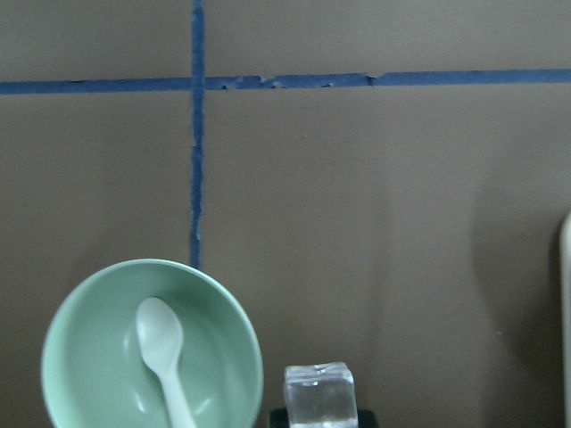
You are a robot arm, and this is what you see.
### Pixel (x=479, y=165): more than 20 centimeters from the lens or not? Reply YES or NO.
YES

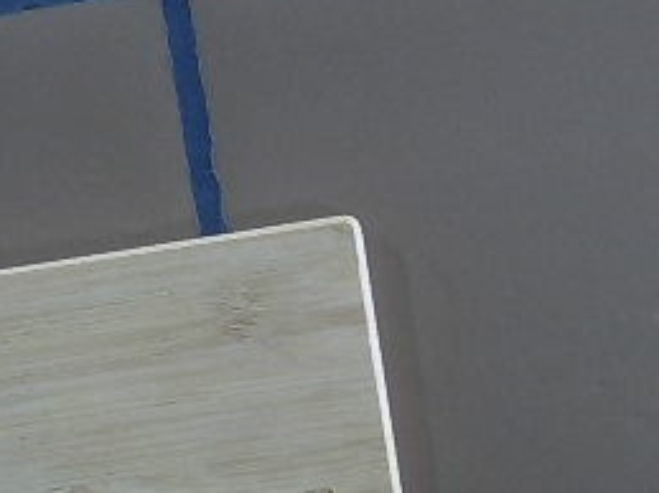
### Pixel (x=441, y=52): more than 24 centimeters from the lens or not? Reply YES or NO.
YES

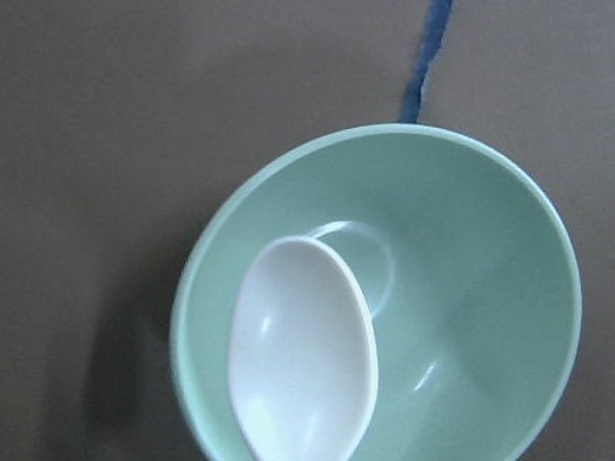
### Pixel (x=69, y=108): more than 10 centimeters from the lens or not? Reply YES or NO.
YES

